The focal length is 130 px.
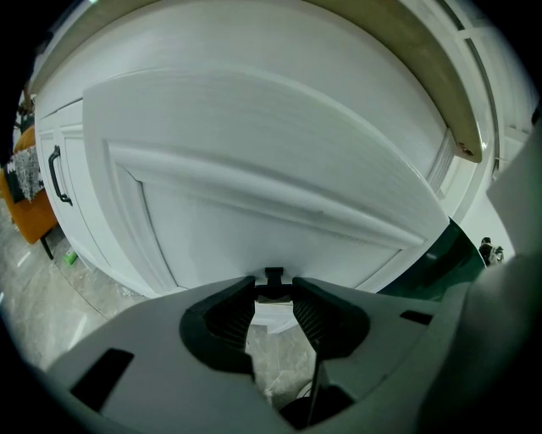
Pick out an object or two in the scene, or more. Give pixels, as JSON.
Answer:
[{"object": "black handle", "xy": [56, 177]}]

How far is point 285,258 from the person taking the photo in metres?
0.096

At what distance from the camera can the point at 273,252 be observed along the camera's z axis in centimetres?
9.4

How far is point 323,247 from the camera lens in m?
0.094

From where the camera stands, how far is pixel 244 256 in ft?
0.313

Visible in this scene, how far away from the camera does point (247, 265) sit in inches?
3.92

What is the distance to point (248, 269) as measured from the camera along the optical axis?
0.331 ft

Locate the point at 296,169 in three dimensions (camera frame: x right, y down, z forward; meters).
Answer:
(0.012, -0.022, 0.059)

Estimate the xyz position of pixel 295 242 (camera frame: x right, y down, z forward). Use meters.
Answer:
(0.016, 0.019, 0.089)

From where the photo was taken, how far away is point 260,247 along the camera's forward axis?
9.1cm

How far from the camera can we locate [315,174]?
0.060m
